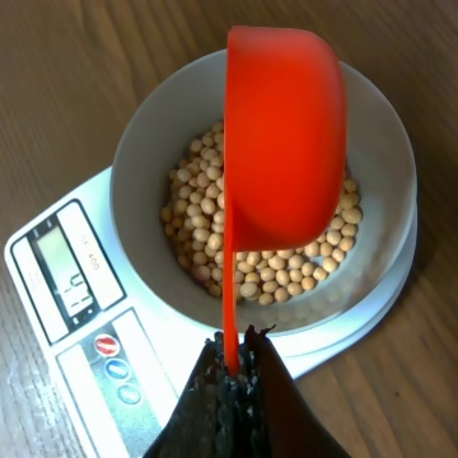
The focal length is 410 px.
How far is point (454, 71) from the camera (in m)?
0.243
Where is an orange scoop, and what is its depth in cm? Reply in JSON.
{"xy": [285, 97], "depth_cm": 9.7}
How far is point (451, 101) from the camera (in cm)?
23.9
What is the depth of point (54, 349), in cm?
23.1
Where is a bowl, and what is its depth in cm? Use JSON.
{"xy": [181, 108], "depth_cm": 19.0}
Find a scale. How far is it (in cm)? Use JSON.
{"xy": [121, 345], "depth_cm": 22.1}
